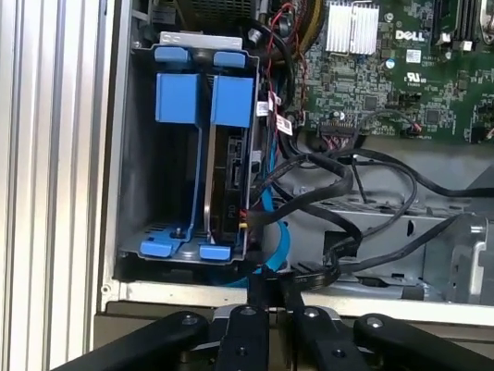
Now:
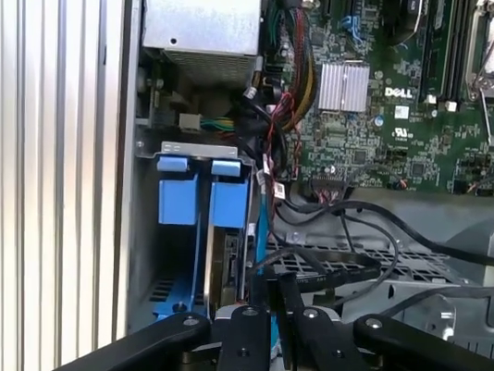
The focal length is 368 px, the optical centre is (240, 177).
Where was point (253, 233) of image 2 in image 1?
[258, 162]
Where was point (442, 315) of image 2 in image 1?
[473, 229]
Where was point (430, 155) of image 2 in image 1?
[445, 102]
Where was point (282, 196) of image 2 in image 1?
[289, 133]
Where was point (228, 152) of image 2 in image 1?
[231, 43]
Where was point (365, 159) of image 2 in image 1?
[376, 105]
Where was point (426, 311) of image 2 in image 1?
[451, 239]
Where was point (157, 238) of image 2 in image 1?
[156, 172]
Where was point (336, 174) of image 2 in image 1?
[346, 121]
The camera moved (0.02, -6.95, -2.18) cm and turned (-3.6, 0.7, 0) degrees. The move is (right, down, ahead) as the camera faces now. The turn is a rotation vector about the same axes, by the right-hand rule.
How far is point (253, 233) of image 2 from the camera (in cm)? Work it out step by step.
Match in image 1: (258, 162)
Lens distortion: small
Without the rotation = (258, 162) rotated by (3.6, -0.7, 0) degrees = (254, 139)
Parallax in y = 139 - 233 = -94 px
Pixels from centre = 139 - 177 = -38 px
Depth = (focal length × move down - pixels from centre × move ahead) / parallax = (368 × (-6.95) - (-38) × (-2.18)) / (-94) = (-2557.6 - 82.84) / (-94) = -2640.44 / (-94) = 28.1 cm
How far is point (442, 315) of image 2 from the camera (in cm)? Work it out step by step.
Match in image 1: (473, 229)
Lens distortion: small
Without the rotation = (473, 229) rotated by (3.6, -0.7, 0) degrees = (465, 205)
Parallax in y = 205 - 315 = -110 px
Pixels from centre = 205 - 177 = 28 px
Depth = (focal length × move down - pixels from centre × move ahead) / parallax = (368 × (-6.95) - 28 × (-2.18)) / (-110) = (-2557.6 - (-61.04)) / (-110) = -2496.56 / (-110) = 22.7 cm
